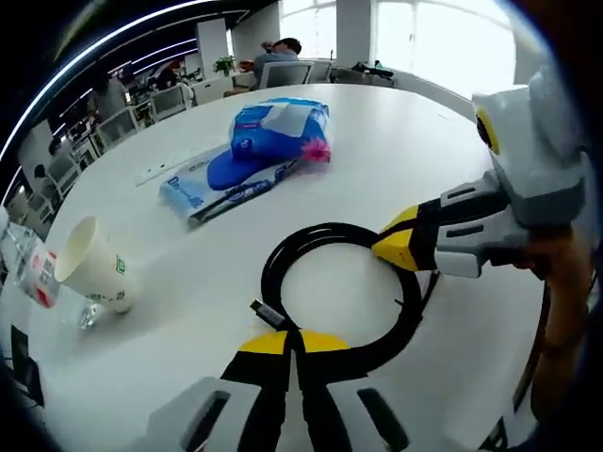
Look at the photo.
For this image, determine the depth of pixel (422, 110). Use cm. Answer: Estimated at 64.0 centimetres.
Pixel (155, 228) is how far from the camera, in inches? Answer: 8.1 inches or so.
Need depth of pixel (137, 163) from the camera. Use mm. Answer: 345 millimetres or so.
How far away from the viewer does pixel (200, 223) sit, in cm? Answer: Approximately 20.8 centimetres.
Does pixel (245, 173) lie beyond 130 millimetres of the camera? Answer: Yes
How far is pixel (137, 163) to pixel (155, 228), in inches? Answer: Approximately 12.2 inches.
